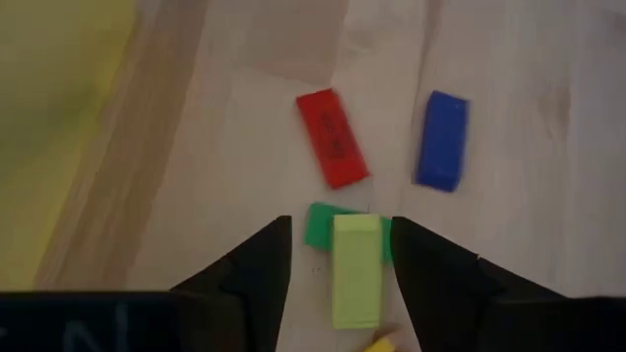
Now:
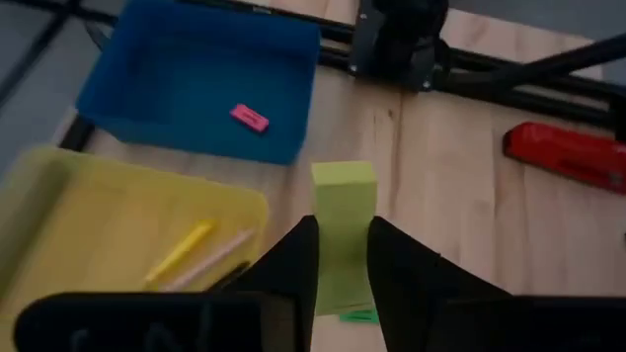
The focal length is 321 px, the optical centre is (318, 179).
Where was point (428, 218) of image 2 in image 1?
[493, 26]
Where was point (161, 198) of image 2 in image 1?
out of view
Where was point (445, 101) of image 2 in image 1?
out of view
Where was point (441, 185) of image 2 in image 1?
out of view
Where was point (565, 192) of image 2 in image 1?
out of view
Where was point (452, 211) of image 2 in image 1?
[543, 18]
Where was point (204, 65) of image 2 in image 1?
out of view
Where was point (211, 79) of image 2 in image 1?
out of view
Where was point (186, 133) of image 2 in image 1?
out of view
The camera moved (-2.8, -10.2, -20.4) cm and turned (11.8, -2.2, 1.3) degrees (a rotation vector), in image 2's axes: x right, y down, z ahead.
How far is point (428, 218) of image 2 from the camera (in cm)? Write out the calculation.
In image 1: (493, 26)
Lens distortion: small
Without the rotation = (493, 26) rotated by (-11.8, 2.2, -1.3) degrees = (493, 95)
Parallax in y = 95 - 218 = -123 px
Pixels from centre = 95 - 179 = -84 px
Depth = (focal length * move down - pixels from centre * move ahead) / parallax = (321 * (-10.2) - (-84) * (-20.4)) / (-123) = (-3274.2 - 1713.6) / (-123) = -4987.8 / (-123) = 40.6 cm
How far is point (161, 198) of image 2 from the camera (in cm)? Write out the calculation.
In image 1: out of view, so can't triangulate
Estimated depth ≈ 37.4 cm
